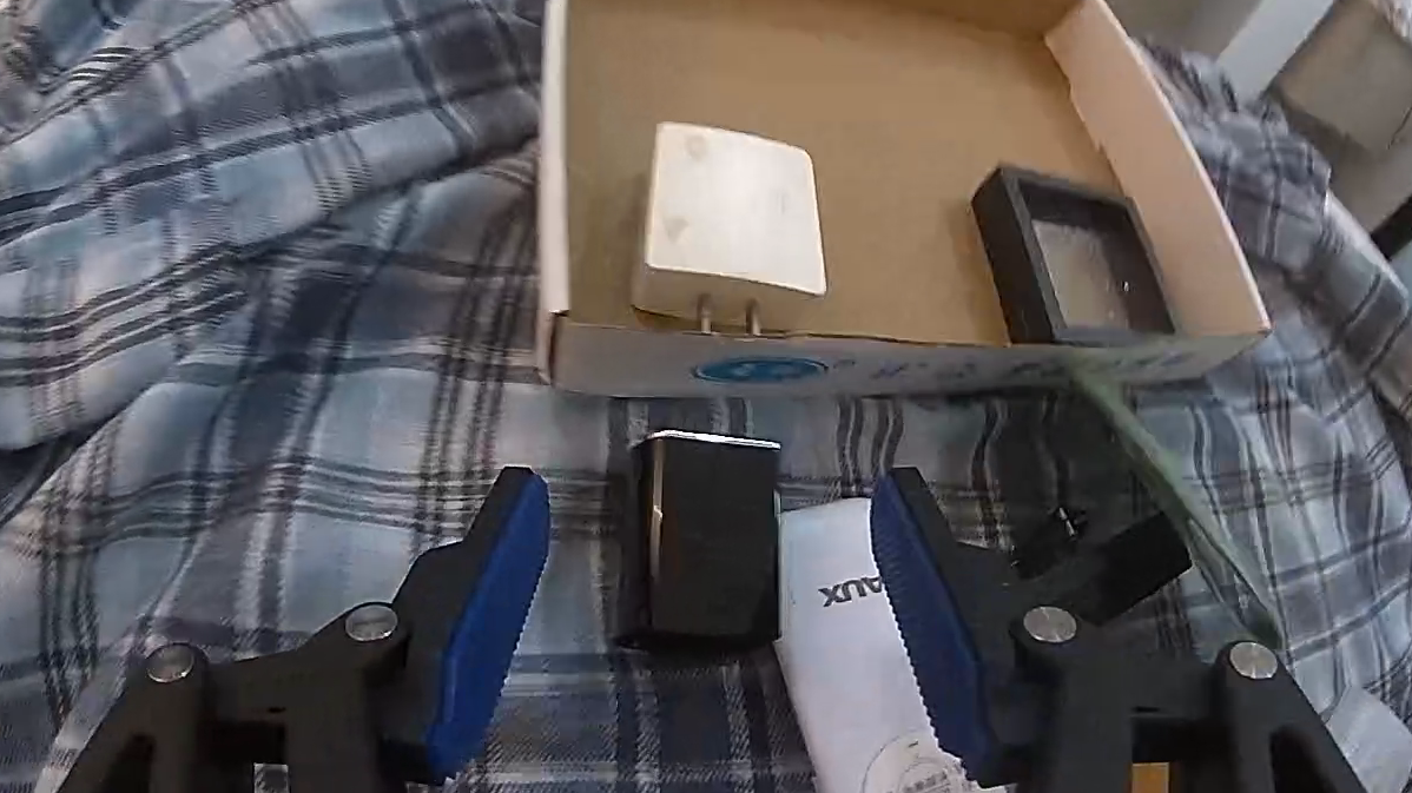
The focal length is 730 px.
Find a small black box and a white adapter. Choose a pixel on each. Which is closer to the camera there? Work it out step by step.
Small black box: at (705, 539), depth ≈ 13.2 cm
White adapter: at (726, 219), depth ≈ 18.3 cm
Compare the depths: 13.2 < 18.3
Closer to the camera: small black box
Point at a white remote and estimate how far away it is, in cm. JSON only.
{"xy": [875, 704], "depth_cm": 13.3}
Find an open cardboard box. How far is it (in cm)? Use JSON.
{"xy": [584, 65], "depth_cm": 22.6}
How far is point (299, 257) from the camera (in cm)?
15.5
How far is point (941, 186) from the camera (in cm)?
24.2
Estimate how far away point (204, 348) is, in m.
0.132
